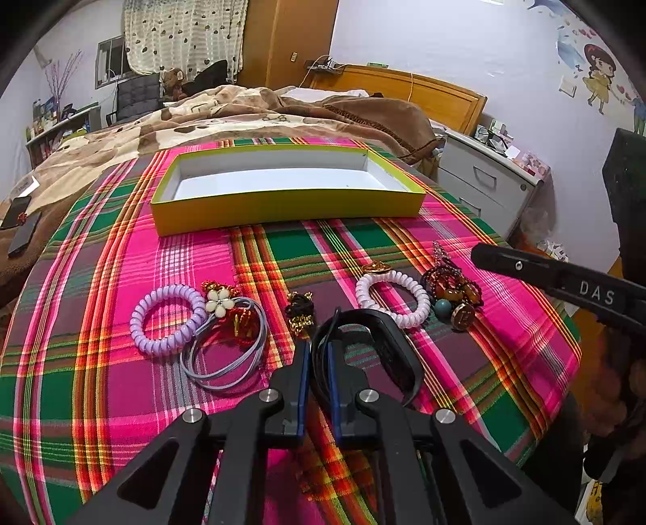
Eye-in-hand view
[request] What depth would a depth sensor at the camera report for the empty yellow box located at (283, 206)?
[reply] 0.212 m.
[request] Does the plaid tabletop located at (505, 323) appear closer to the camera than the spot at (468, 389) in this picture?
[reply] No.
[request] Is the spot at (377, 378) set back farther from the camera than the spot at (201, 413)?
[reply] Yes.
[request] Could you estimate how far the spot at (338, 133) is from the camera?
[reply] 0.771 m.
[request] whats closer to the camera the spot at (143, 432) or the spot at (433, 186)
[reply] The spot at (143, 432).
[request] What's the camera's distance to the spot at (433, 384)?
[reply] 0.130 m.
